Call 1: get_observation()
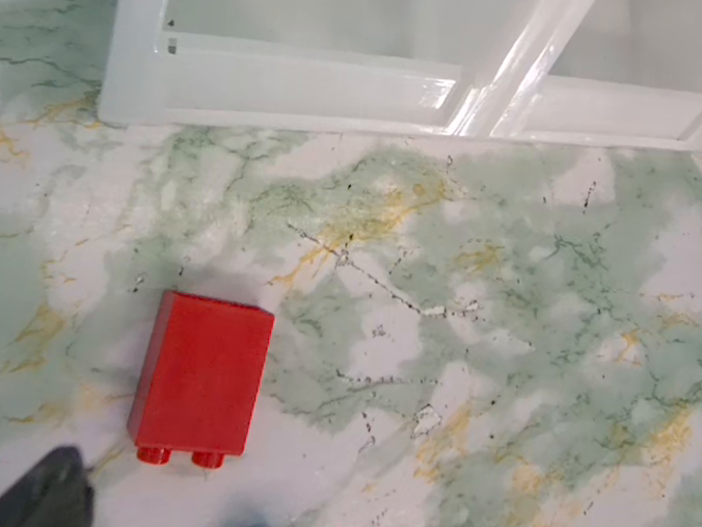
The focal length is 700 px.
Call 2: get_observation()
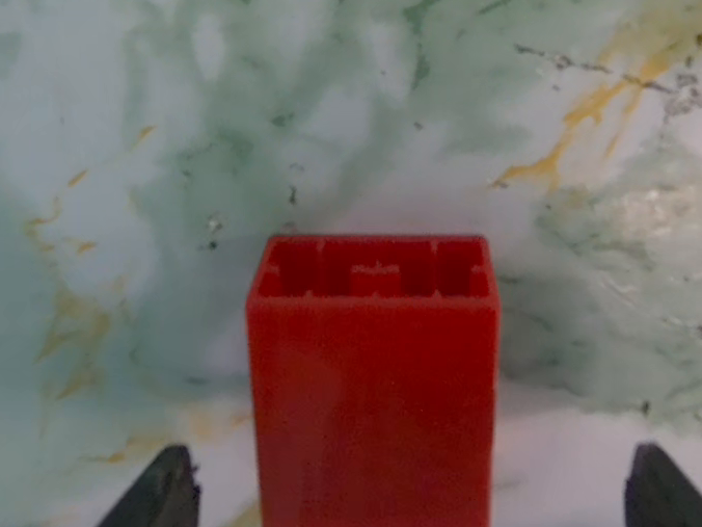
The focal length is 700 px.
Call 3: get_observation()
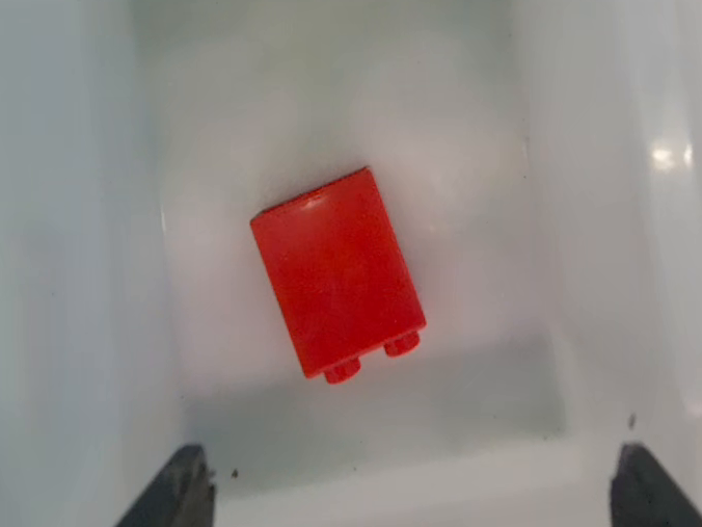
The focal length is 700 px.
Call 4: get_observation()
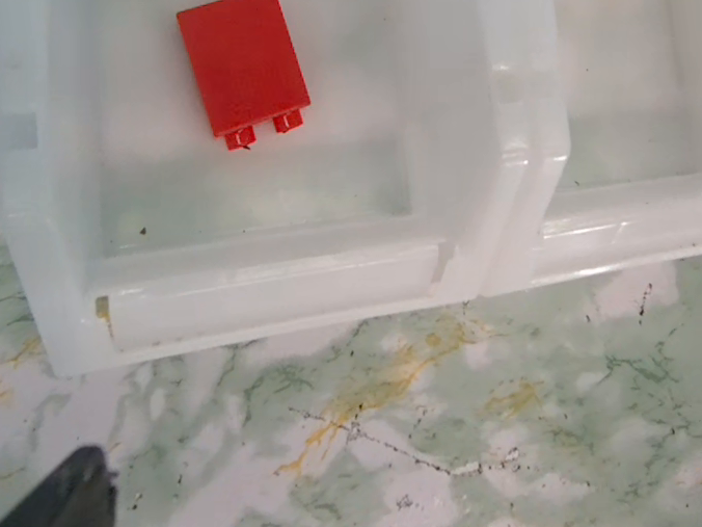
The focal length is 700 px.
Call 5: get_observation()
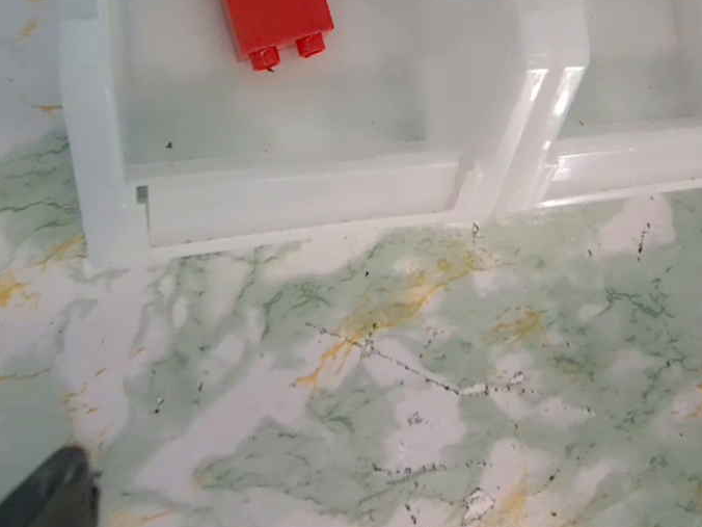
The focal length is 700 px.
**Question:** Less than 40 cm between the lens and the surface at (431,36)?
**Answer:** yes

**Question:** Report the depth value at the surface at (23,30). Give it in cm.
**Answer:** 21.5

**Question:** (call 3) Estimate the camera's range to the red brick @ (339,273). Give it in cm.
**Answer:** 17.4

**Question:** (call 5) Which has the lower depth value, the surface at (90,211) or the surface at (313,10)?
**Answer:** surface at (90,211)

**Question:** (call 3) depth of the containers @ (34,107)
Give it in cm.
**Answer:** 12.4

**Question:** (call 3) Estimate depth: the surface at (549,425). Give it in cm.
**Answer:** 19.6

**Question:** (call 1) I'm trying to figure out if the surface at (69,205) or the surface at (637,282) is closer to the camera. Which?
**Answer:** surface at (69,205)

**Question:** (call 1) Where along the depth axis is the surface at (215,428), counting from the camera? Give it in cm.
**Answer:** 22.4

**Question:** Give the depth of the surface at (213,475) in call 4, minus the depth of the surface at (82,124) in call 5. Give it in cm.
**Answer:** 8.3

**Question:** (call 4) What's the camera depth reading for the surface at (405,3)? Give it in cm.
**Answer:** 22.1

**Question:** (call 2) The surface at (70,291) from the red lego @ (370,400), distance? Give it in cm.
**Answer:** 4.9

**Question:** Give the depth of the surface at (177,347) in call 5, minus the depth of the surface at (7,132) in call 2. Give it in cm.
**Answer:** 13.7

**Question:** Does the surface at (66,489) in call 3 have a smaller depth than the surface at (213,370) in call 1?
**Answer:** yes

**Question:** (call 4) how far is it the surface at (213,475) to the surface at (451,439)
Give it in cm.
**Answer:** 7.9

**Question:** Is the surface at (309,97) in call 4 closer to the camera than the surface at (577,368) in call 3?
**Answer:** no

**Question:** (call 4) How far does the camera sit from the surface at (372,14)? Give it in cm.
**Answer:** 23.7

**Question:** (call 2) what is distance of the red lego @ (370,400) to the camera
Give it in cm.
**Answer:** 9.6

